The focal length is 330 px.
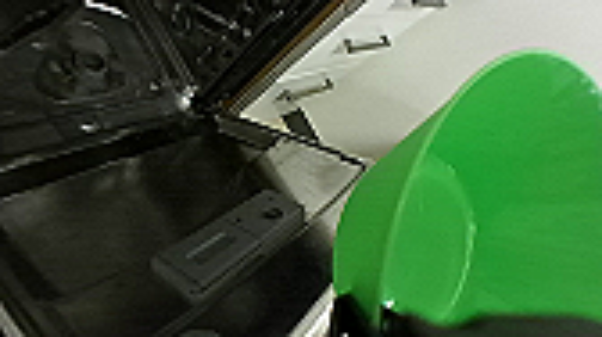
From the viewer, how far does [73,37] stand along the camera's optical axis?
0.767 m

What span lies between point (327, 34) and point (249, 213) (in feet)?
1.342

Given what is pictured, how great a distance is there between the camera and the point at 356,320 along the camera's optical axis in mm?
102

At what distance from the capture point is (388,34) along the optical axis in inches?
37.01

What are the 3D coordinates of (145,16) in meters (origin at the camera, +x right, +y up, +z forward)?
(-0.414, 0.407, 0.865)

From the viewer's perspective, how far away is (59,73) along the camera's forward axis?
71.9cm

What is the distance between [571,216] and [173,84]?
2.940 ft

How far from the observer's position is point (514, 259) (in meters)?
0.188

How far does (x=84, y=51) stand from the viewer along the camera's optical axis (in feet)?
2.533

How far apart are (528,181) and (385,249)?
0.419ft

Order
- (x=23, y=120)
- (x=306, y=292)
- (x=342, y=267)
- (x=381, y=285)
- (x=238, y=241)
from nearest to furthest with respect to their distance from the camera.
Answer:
(x=381, y=285), (x=342, y=267), (x=306, y=292), (x=238, y=241), (x=23, y=120)

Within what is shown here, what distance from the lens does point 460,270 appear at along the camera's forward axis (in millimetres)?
197

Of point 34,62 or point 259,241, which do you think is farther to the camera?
point 34,62

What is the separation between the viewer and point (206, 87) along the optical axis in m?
0.849

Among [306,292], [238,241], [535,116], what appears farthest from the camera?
[238,241]

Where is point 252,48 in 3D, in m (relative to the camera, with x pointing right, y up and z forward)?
(-0.108, 0.269, 0.727)

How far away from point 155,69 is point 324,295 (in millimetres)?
786

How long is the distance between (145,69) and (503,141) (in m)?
0.893

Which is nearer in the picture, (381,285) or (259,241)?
(381,285)

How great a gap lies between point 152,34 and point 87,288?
736 millimetres

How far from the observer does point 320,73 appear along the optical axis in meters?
0.949

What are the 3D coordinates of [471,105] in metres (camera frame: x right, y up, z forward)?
(0.082, 0.030, 0.156)
